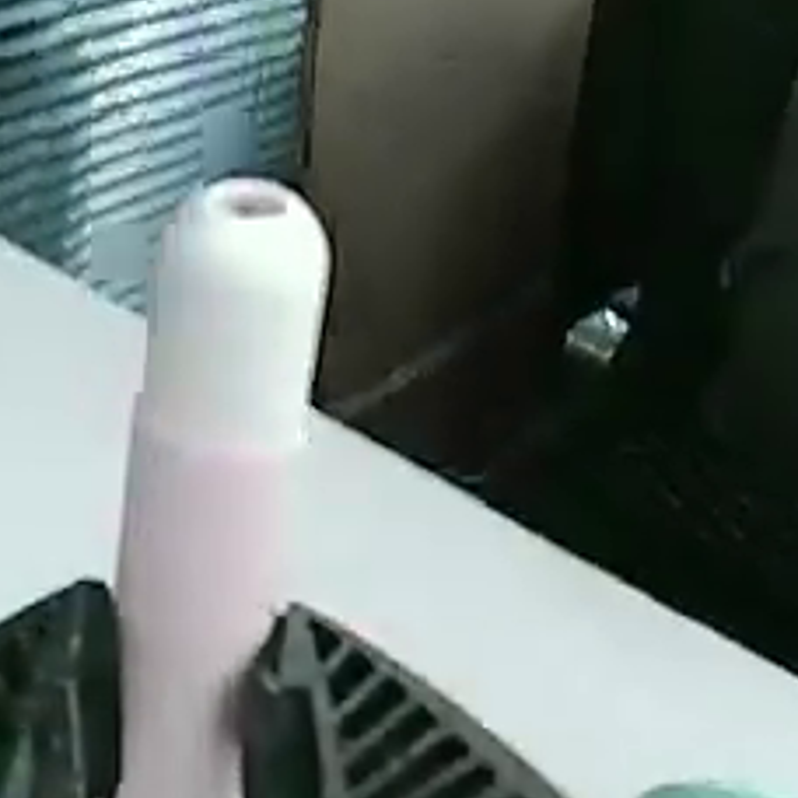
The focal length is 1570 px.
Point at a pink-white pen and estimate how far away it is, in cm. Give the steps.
Pixel: (239, 302)
Edge pixels: (121, 630), (256, 647)
Span in pixels = sqrt((256 - 121)^2 + (647 - 630)^2) = 136 px
Physical span: about 1.2 cm
Depth = focal length * physical span / span in pixels = 1570 * 1.2 / 136 = 13.9 cm
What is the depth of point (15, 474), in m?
0.524
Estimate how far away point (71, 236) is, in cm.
113.3
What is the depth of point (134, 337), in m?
0.601
